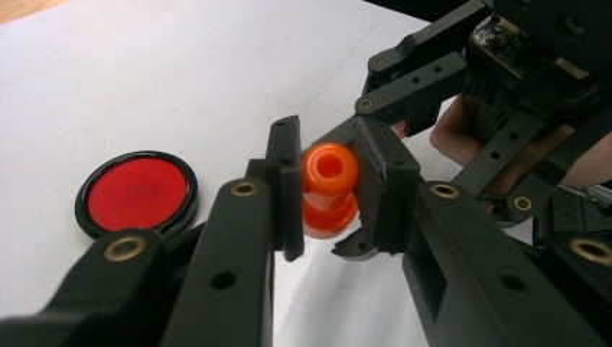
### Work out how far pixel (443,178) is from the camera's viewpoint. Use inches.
9.8

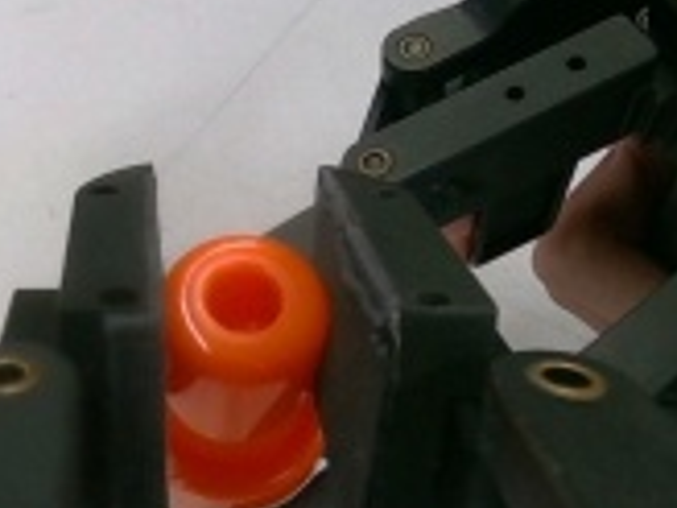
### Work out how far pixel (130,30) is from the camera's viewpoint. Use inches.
13.3

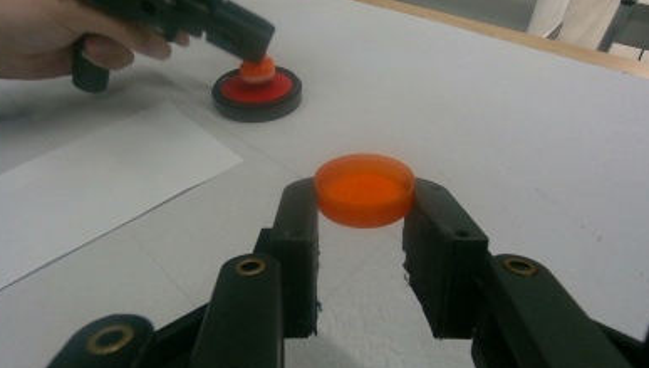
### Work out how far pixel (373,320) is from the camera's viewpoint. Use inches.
6.1

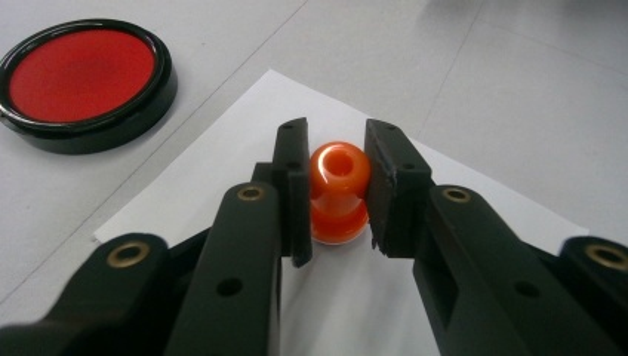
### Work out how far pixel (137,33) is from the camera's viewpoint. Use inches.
5.8

